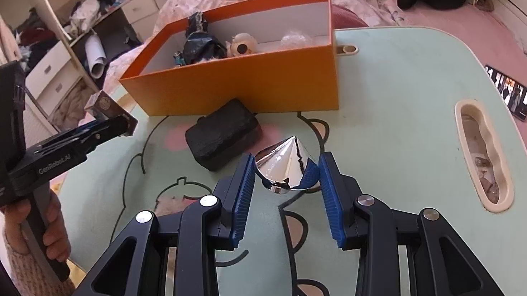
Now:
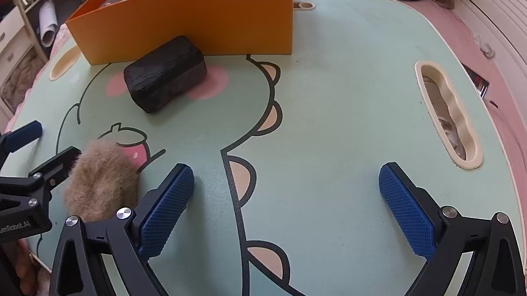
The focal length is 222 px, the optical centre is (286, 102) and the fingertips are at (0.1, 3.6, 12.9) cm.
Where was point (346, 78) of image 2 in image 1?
[389, 130]
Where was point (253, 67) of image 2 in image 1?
[304, 125]
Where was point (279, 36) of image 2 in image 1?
[326, 95]
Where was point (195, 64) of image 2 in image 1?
[251, 130]
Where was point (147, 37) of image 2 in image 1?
[202, 98]
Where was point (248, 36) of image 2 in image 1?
[297, 97]
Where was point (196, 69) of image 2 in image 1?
[252, 133]
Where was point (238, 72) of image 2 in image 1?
[290, 131]
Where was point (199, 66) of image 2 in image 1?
[254, 130]
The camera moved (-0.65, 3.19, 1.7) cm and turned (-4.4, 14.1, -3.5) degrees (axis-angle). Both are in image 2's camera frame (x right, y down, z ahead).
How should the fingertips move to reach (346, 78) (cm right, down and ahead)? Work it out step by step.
Match in image 1: (389, 130)
Lens distortion: too large to triangulate
Estimated depth ≈ 16.5 cm
Right of the camera = (x - centre x) * depth / focal length = (346 - 286) * 16.5 / 222 = 4.5 cm
Down from the camera = (y - centre y) * depth / focal length = (78 - 102) * 16.5 / 222 = -1.8 cm
From the fingertips = (right, down, depth) - fingertips = (4.5, -1.8, 16.5) - (0.1, 3.6, 12.9) = (4.4, -5.4, 3.6) cm
Would closing now pinch that exact spot? no
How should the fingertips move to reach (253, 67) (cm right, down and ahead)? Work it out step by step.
Match in image 1: (304, 125)
Lens distortion: small
Corrected for the turn = (304, 125) rotated by (4.4, -14.1, 3.5) degrees = (248, 107)
Parallax in y = 107 - 67 = 40 px
Pixels from centre = 107 - 102 = 5 px
Depth = (focal length * move down - pixels from centre * move ahead) / parallax = (222 * 3.19 - 5 * 1.7) / 40 = (708.18 - 8.5) / 40 = 699.68 / 40 = 17.5 cm
Right of the camera = (x - centre x) * depth / focal length = (253 - 286) * 17.5 / 222 = -2.6 cm
Down from the camera = (y - centre y) * depth / focal length = (67 - 102) * 17.5 / 222 = -2.8 cm
From the fingertips = (right, down, depth) - fingertips = (-2.6, -2.8, 17.5) - (0.1, 3.6, 12.9) = (-2.7, -6.4, 4.6) cm
Would closing now pinch that exact spot? no
